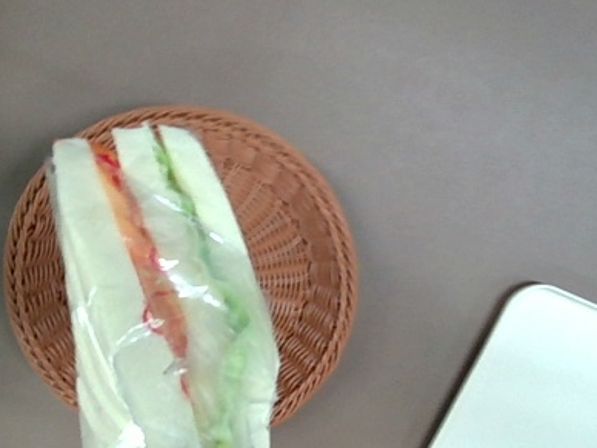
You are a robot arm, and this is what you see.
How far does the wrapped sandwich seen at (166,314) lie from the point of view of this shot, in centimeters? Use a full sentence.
The estimated depth of the wrapped sandwich seen at (166,314) from the camera is 15.0 cm.
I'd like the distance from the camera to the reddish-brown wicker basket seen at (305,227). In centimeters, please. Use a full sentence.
The estimated depth of the reddish-brown wicker basket seen at (305,227) from the camera is 52.3 cm.
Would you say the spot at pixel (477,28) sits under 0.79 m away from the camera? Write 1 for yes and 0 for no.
1
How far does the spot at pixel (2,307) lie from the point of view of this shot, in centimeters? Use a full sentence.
The distance from the camera to the spot at pixel (2,307) is 53.6 cm.
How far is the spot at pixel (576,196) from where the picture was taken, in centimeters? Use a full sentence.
In camera coordinates, the spot at pixel (576,196) has a depth of 55.7 cm.
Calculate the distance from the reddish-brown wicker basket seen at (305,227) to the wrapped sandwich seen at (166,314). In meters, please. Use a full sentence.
The reddish-brown wicker basket seen at (305,227) and the wrapped sandwich seen at (166,314) sit about 0.375 m from each other.
